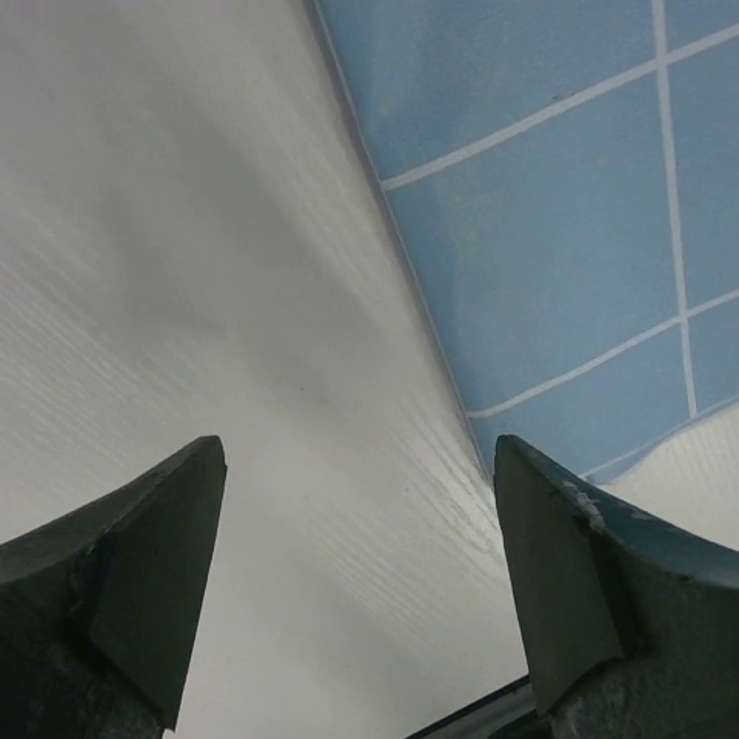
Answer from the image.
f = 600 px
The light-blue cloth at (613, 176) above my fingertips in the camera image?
Yes.
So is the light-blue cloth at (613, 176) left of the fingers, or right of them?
My answer: right.
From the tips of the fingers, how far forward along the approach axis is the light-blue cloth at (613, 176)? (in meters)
Looks like 0.070m.
